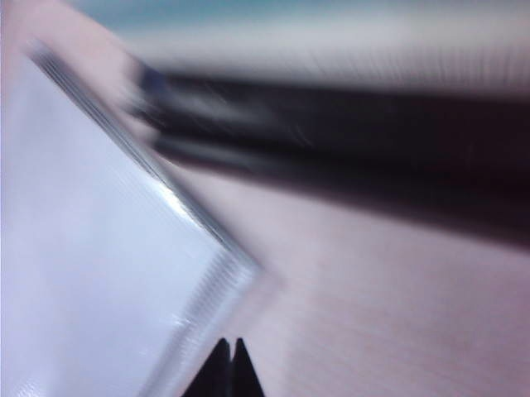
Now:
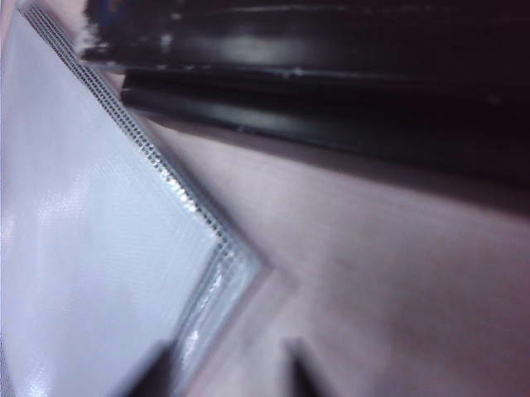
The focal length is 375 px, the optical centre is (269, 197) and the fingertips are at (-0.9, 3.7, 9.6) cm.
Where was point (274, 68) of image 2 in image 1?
[290, 137]
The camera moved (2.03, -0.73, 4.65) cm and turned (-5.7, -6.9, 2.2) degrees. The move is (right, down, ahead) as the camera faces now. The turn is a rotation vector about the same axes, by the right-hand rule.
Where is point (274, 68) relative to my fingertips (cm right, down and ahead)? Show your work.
In image 1: (290, 137)
Lens distortion: small
Without the rotation = (290, 137) rotated by (5.7, 6.9, -2.2) degrees = (334, 95)
Shift in x = 334 - 274 = 60 px
Pixels from centre = 334 - 269 = 65 px
Depth = (focal length · move right - pixels from centre · move ahead) / shift = (375 · 2.03 - 65 · 4.65) / 60 = (761.25 - 302.25) / 60 = 459 / 60 = 7.7 cm
Right of the camera = (x - centre x) · depth / focal length = (274 - 269) · 7.7 / 375 = 0.1 cm
Down from the camera = (y - centre y) · depth / focal length = (68 - 197) · 7.7 / 375 = -2.6 cm
Offset = (right, down, depth) - fingertips = (0.1, -2.6, 7.7) - (-0.9, 3.7, 9.6) = (1.0, -6.3, -1.9) cm
Between the fingers? no
